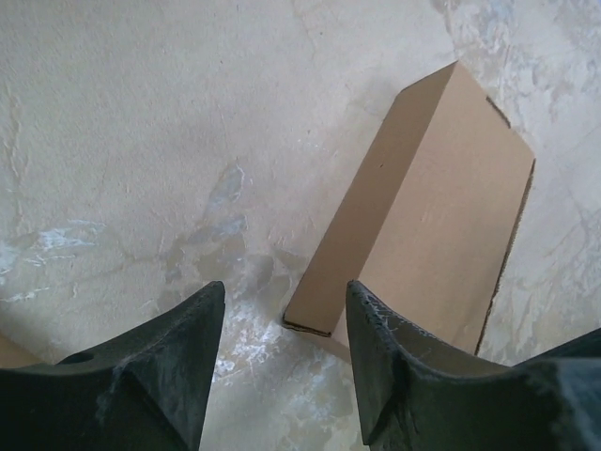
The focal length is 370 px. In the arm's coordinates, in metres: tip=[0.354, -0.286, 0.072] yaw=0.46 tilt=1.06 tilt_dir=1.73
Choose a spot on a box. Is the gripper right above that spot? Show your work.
Box: at (423, 227)
Where the gripper would land: (241, 289)
Error right in the picture ≈ 0.082 m
Error up in the picture ≈ 0.032 m
Picture right, in the arm's axes = (cos(yaw), sin(yaw)) = (cos(0.46), sin(0.46)) = (0.896, 0.444)
Picture up, in the arm's axes = (-sin(yaw), cos(yaw)) = (-0.444, 0.896)
Move = error right × picture right + error up × picture up = 0.082 × (0.896, 0.444) + 0.032 × (-0.444, 0.896) = (0.059, 0.065) m
Goal = tip + move = (0.354, -0.286) + (0.059, 0.065) = (0.413, -0.221) m
Length of the move = √(0.059² + 0.065²) = 0.088 m
Lined up (within 0.02 m)? 0.088 ≥ 0.02, so no
